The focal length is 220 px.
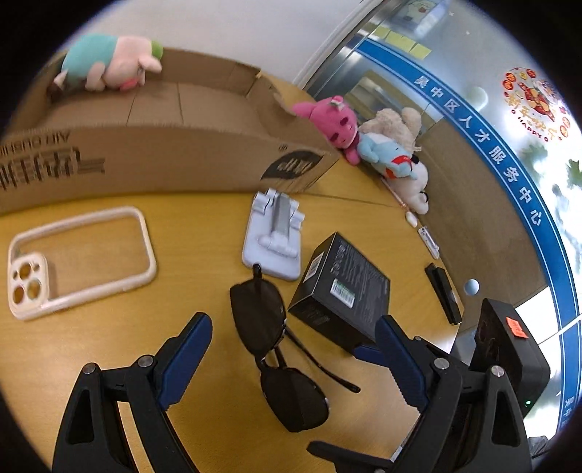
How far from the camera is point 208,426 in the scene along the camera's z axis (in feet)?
0.385

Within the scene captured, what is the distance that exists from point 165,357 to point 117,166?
16.2cm

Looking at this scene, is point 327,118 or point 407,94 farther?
point 407,94

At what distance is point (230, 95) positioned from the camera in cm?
39.2

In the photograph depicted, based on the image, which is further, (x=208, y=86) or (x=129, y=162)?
(x=208, y=86)

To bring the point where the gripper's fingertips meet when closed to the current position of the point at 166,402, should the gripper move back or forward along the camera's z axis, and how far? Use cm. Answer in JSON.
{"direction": "back", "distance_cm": 7.5}

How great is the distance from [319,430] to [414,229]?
1.963 feet

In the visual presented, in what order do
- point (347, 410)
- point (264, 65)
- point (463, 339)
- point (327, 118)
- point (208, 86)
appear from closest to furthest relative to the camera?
point (347, 410)
point (208, 86)
point (327, 118)
point (463, 339)
point (264, 65)

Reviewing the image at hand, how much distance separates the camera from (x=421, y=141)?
0.629m

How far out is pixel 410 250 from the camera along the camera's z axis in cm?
48.0

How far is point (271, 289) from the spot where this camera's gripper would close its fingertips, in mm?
40

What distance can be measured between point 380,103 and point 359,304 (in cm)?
87.8

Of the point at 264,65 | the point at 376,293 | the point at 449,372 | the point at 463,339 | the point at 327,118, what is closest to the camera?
the point at 449,372

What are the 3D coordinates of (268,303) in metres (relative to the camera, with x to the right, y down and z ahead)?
(-0.018, 0.038, 0.161)

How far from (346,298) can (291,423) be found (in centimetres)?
12.3

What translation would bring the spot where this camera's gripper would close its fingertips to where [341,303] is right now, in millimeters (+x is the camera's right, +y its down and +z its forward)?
(45, 12, 66)

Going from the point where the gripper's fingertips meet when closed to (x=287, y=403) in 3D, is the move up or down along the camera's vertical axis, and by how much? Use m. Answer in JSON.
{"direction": "down", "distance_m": 0.076}

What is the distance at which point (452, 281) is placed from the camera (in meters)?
0.619

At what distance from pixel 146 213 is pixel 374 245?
14.00 inches

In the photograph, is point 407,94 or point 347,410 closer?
point 347,410

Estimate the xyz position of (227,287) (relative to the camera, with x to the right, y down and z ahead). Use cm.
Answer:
(-5.7, 3.2, 19.0)

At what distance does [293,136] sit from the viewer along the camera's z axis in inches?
13.37

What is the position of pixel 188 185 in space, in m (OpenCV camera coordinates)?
(-0.106, -0.068, 0.205)

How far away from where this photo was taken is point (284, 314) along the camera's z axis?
0.525 ft

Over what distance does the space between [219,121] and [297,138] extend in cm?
13.4

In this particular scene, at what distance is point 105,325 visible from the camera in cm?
11.3

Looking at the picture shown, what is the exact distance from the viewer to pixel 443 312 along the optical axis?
0.440 meters
